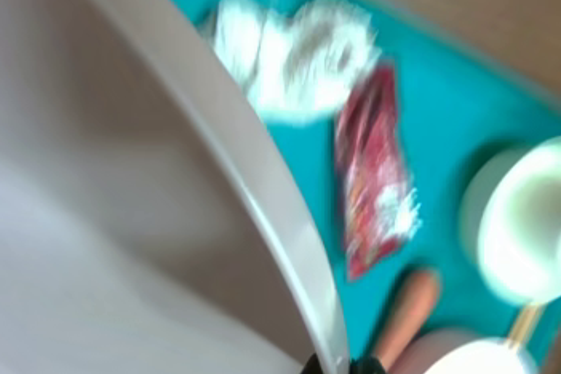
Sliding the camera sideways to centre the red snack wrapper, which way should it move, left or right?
Right
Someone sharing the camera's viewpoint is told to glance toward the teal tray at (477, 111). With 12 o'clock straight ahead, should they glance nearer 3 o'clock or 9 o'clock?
3 o'clock
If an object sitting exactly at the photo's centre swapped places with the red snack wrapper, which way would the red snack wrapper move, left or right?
Left
